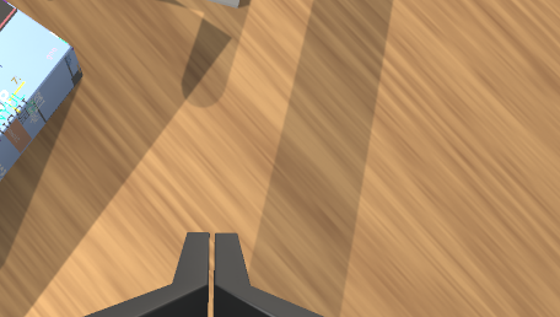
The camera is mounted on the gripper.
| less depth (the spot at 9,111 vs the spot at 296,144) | spot at 9,111 |
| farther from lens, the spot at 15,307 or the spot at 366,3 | spot at 366,3 |
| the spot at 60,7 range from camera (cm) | 41.8 |
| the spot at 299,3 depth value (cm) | 44.0 |
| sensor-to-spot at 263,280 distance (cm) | 39.6 |
